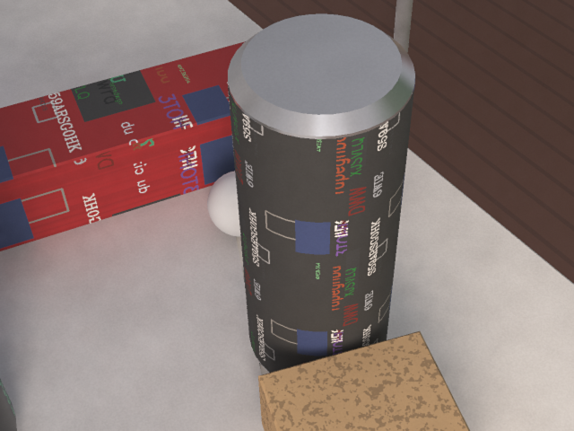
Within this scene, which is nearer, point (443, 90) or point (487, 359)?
point (487, 359)

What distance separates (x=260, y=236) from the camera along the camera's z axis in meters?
0.278

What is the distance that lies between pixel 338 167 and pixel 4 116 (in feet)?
0.635

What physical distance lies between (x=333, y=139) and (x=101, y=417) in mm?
153

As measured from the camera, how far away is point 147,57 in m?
0.473

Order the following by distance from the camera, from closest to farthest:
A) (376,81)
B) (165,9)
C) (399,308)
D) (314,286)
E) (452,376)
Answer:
(376,81)
(314,286)
(452,376)
(399,308)
(165,9)

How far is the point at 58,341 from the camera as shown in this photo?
0.352 meters

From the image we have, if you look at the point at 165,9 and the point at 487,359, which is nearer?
the point at 487,359

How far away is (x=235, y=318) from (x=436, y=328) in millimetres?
79

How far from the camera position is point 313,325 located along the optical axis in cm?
30.0

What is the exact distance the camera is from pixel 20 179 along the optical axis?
1.179 feet

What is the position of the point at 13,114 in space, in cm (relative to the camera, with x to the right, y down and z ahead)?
(-11.6, -4.3, 38.3)

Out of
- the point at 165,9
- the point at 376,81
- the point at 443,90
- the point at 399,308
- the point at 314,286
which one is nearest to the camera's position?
the point at 376,81

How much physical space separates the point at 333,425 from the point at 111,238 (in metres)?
0.146

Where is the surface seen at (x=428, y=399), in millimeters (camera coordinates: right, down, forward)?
(46, 60, 294)

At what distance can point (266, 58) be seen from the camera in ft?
0.830

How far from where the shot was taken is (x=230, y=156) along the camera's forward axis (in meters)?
0.398

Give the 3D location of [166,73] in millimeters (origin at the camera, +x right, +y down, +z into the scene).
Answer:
(-54, -63, 400)

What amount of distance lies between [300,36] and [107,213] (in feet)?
0.536

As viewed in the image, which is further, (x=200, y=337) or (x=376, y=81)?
(x=200, y=337)

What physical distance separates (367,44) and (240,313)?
0.463 ft

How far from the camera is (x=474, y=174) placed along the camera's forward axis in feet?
5.174

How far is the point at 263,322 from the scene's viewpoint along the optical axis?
1.030 feet
